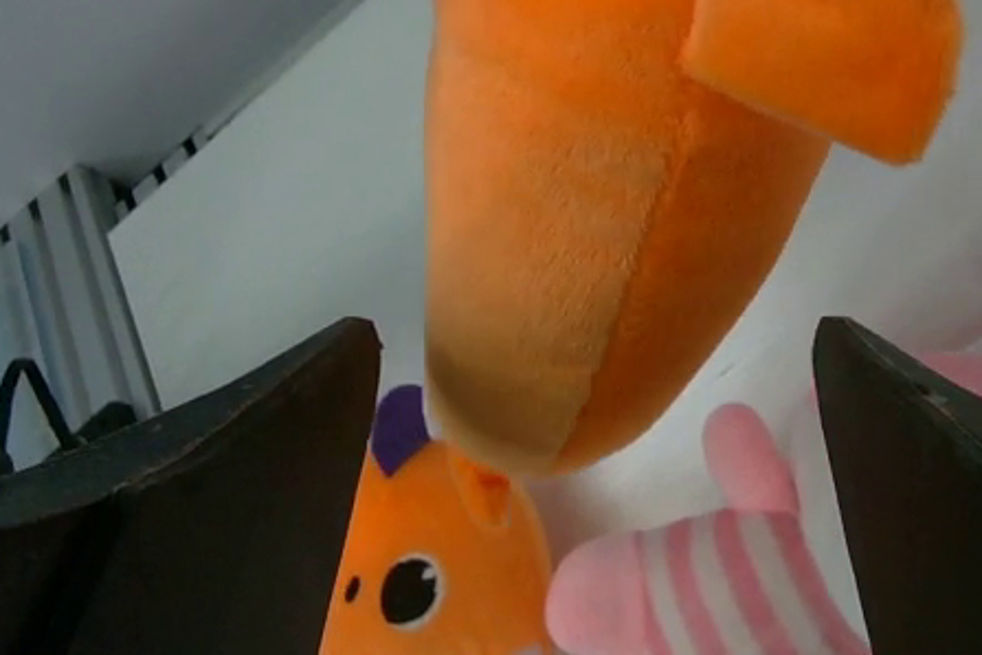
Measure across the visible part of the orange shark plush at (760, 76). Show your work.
Real size ~ 7.4 cm
Opposite edges: (429, 79), (954, 75)
Size in pixels = sqrt((954 - 429)**2 + (79 - 75)**2) = 525 px
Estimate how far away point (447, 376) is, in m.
0.147
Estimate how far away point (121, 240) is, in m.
0.564
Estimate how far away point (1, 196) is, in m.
0.605
